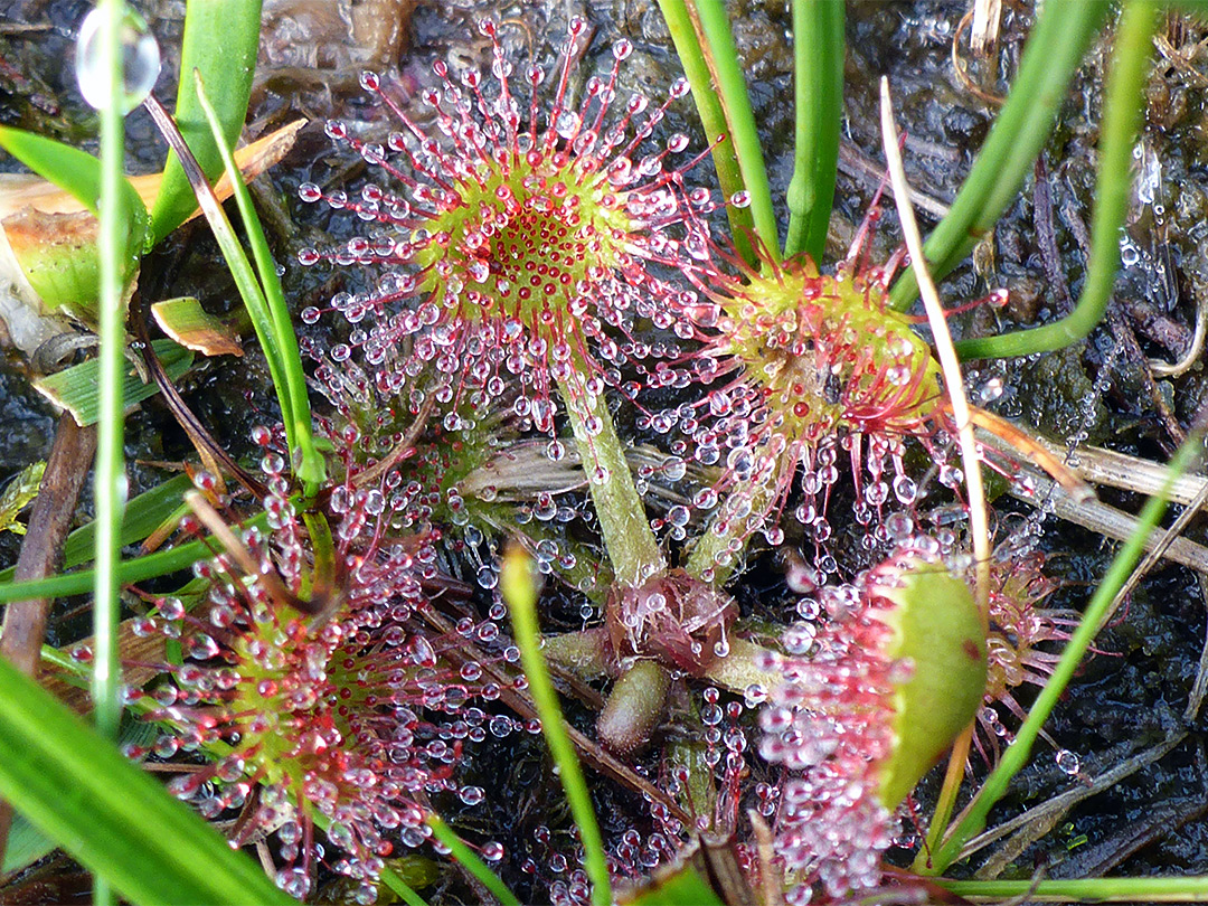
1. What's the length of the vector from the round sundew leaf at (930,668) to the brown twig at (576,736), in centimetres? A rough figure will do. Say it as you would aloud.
two centimetres
